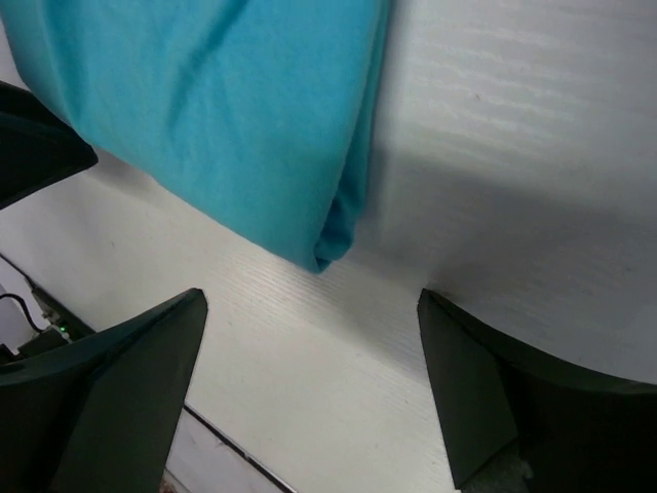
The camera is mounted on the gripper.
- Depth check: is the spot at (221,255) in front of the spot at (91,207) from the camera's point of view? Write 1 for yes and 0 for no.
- 1
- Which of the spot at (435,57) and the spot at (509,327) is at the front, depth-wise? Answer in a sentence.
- The spot at (435,57) is closest.
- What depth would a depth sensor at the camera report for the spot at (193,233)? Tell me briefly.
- Roughly 22.5 centimeters.
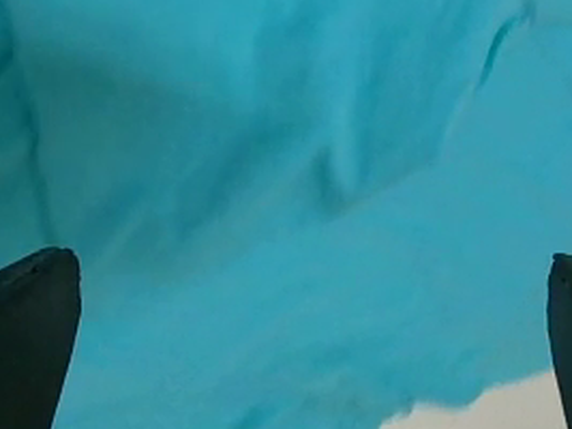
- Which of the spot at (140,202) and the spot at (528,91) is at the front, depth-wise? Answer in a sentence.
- The spot at (140,202) is closest.
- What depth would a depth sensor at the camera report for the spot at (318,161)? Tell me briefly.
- Roughly 28.7 centimeters.
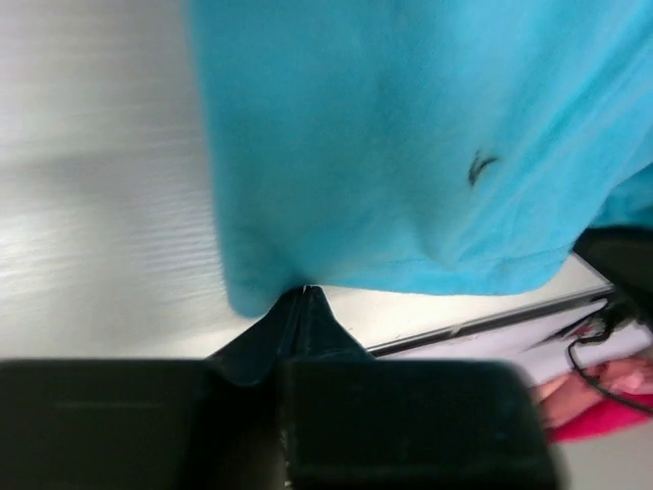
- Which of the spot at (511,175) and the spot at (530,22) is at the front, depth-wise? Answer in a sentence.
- The spot at (530,22) is closest.
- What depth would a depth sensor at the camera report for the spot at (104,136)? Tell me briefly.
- Roughly 8.2 centimeters.
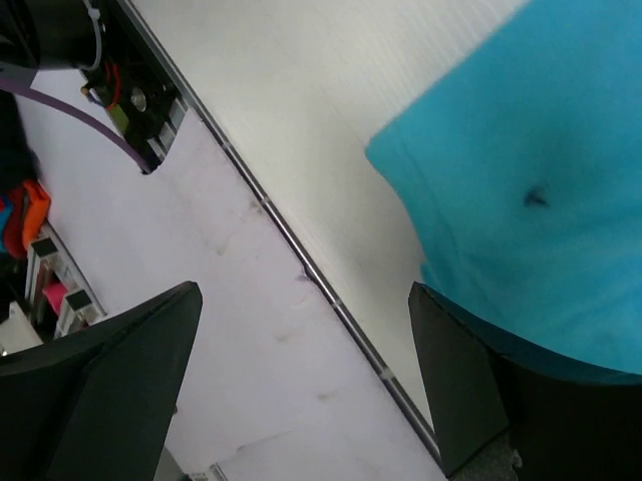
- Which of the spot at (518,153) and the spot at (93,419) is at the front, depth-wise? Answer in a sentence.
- The spot at (93,419) is closest.
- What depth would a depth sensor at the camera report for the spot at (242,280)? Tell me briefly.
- Roughly 35.8 centimeters.
